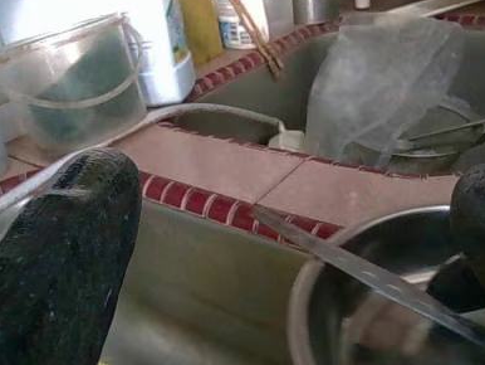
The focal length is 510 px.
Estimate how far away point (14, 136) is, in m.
0.427
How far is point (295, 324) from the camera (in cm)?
21.3
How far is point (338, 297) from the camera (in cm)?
23.0
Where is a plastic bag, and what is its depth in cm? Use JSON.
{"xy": [388, 68], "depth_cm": 64.4}
